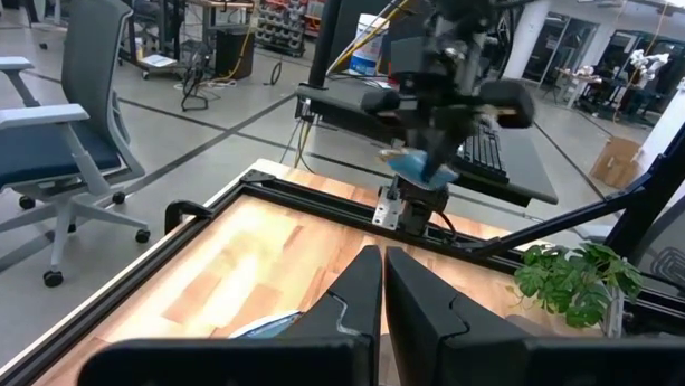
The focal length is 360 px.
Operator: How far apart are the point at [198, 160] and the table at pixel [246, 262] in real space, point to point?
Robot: ~217 cm
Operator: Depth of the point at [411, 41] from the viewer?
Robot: ~35 cm
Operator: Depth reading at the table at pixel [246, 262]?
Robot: ~59 cm
